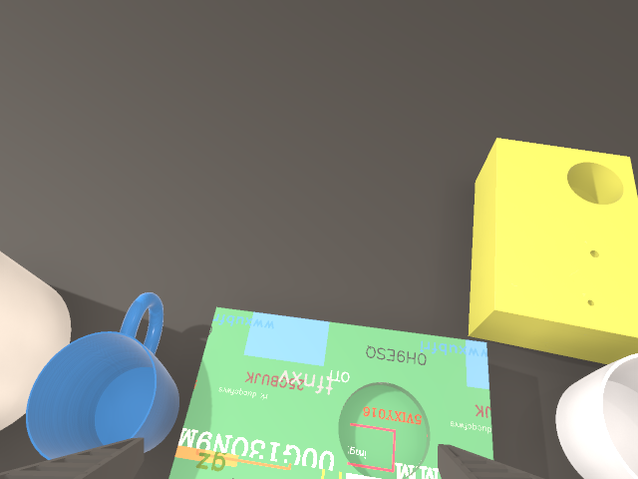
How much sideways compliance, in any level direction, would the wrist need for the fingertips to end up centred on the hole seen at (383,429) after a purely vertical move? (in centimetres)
4.8cm
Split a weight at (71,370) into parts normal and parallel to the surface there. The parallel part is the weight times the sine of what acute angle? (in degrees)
85 deg
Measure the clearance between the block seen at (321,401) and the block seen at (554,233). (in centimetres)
1.6cm
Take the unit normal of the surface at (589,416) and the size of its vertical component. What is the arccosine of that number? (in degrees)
89 deg
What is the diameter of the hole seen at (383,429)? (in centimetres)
5.5cm
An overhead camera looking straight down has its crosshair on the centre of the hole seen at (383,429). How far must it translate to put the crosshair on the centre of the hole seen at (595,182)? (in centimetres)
24.1cm
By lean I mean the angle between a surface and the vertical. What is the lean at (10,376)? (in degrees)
1 deg
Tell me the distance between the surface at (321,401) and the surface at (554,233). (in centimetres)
20.0cm
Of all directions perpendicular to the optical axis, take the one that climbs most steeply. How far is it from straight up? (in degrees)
60 deg
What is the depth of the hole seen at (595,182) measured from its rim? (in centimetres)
3.2cm
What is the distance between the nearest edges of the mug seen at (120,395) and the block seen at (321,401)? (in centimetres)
1.4cm
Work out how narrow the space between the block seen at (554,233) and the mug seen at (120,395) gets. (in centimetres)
21.3cm
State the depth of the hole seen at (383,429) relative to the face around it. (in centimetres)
1.0cm
